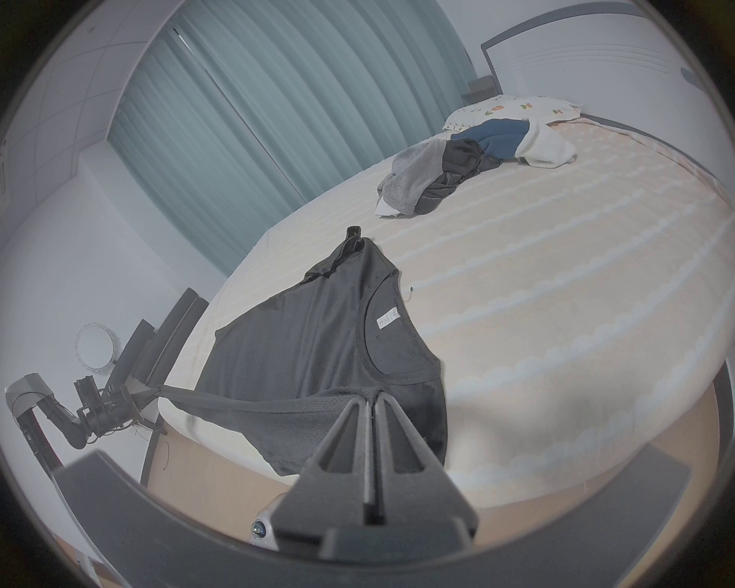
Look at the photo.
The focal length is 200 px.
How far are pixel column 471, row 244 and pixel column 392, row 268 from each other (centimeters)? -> 12.8
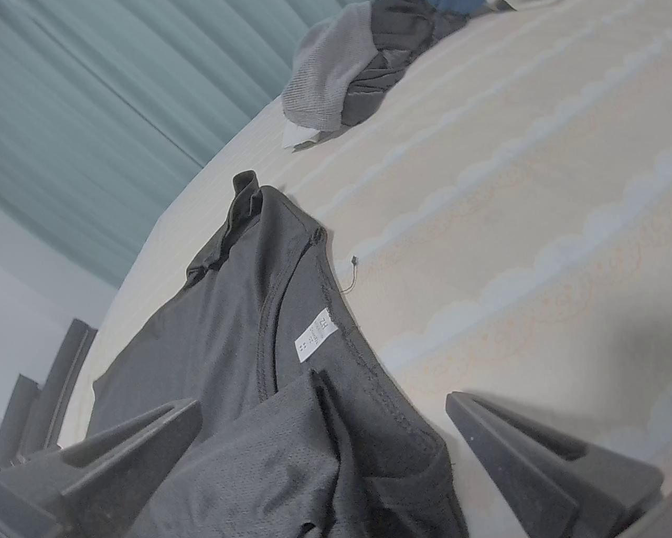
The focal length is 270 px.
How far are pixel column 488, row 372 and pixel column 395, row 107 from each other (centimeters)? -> 28.0
